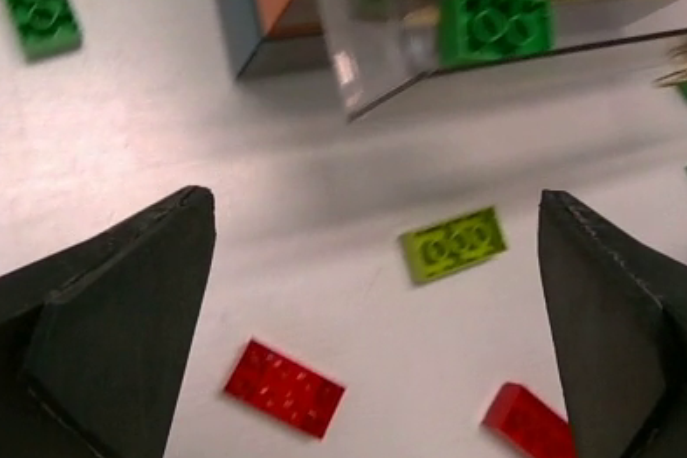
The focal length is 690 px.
In this photo, the way the green brick seen at (439, 250) must go, left or right, to reach the small dark green lego seen at (39, 7) is left.
Along the image's vertical axis, the small dark green lego seen at (39, 7) is displaced from the green brick seen at (439, 250) in this direction: up.
